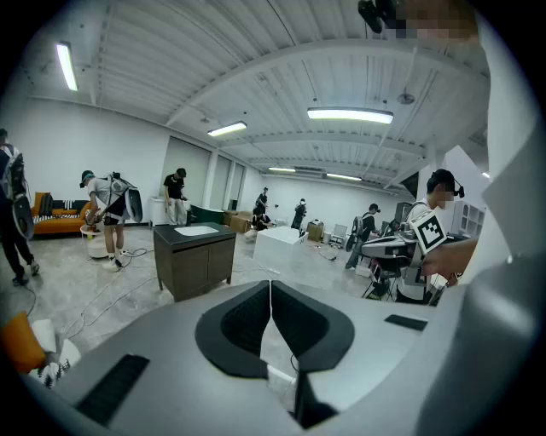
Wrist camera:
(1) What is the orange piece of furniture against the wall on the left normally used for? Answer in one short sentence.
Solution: It is a sofa, normally used for sitting on.
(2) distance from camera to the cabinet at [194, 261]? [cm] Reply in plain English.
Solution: I'd say 104 cm.
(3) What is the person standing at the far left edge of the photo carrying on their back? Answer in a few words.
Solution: A backpack
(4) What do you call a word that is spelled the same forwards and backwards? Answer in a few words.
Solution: A palindrome
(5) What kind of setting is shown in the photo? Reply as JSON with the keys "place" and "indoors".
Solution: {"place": "large open room", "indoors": true}
